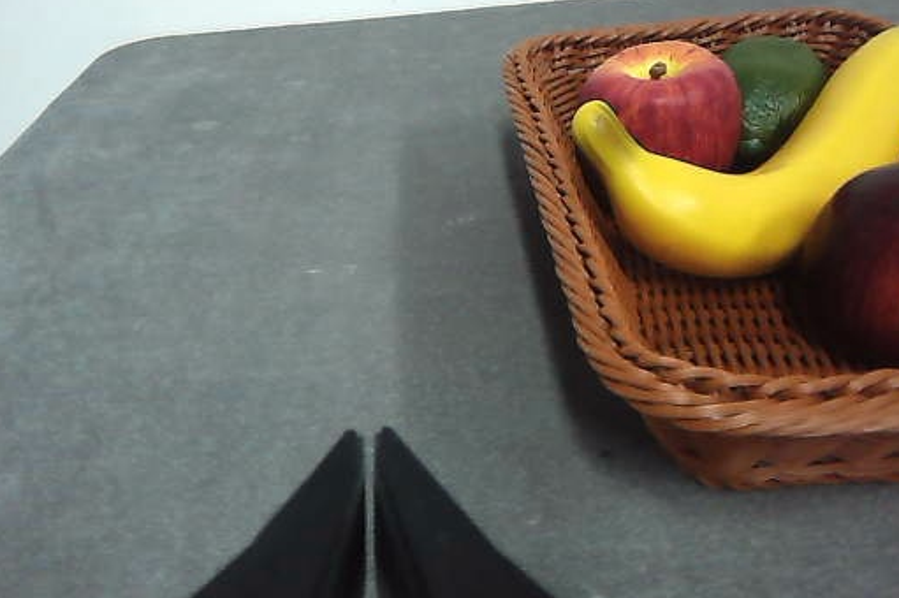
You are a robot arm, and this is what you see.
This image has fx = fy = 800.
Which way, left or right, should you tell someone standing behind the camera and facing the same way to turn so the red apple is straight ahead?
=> Right
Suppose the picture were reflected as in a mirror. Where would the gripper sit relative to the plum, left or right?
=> Right
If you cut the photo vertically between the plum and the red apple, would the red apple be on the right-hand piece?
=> No
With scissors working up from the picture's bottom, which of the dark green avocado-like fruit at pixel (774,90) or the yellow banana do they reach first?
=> The yellow banana
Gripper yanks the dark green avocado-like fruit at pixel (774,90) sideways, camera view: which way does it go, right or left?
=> Left
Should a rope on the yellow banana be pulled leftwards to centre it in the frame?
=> Yes
